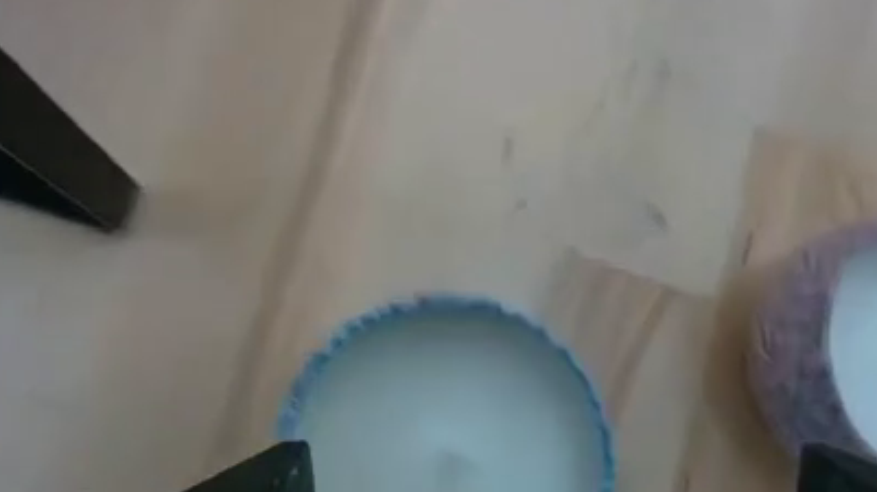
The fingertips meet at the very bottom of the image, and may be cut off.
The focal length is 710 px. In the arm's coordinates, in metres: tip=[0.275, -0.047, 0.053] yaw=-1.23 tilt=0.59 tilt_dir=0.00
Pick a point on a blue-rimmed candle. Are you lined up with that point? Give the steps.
Blue-rimmed candle: pixel (445, 464)
Going straight down, the gripper lands at: (531, 477)
Error right in the picture ≈ -0.015 m
Error up in the picture ≈ 0.002 m
Picture right, in the arm's axes = (cos(yaw), sin(yaw)) = (cos(-1.23), sin(-1.23)) = (0.334, -0.942)
Picture up, in the arm's axes = (-sin(yaw), cos(yaw)) = (0.942, 0.334)
Move = error right · picture right + error up · picture up = -0.015 · (0.334, -0.942) + 0.002 · (0.942, 0.334) = (-0.003, 0.015) m
Goal = tip + move = (0.275, -0.047) + (-0.003, 0.015) = (0.272, -0.032) m
Length of the move = √((-0.003)² + 0.015²) = 0.015 m
Lined up (within 0.02 m)? 0.015 < 0.02, so yes
